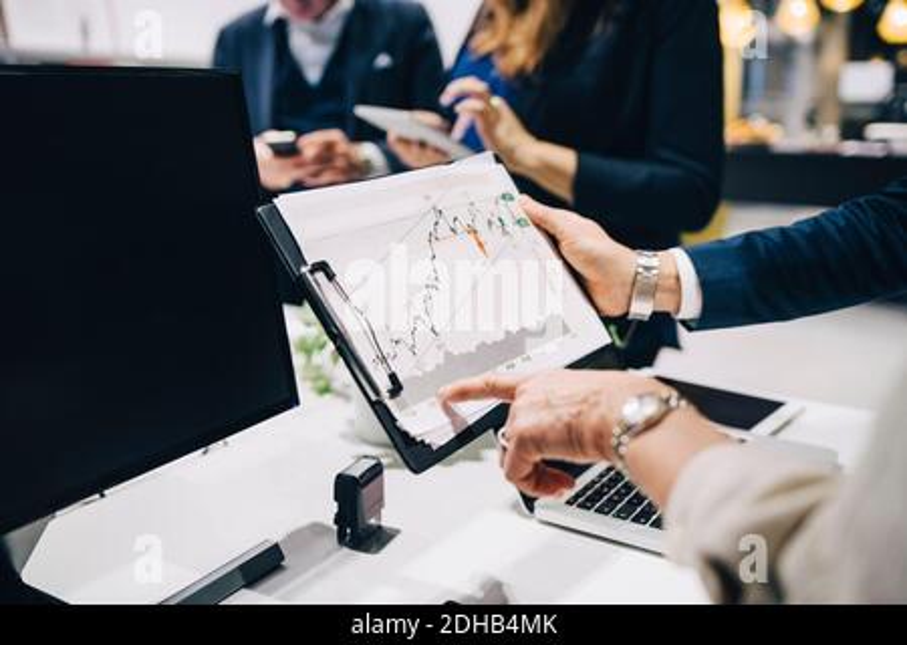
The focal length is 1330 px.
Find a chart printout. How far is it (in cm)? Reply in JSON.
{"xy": [446, 283], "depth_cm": 107.5}
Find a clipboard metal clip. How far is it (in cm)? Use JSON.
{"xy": [365, 327], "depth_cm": 101.2}
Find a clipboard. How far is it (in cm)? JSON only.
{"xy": [359, 369], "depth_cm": 99.4}
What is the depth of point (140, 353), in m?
0.96
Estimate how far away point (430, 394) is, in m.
1.03
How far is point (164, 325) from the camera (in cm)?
98.0
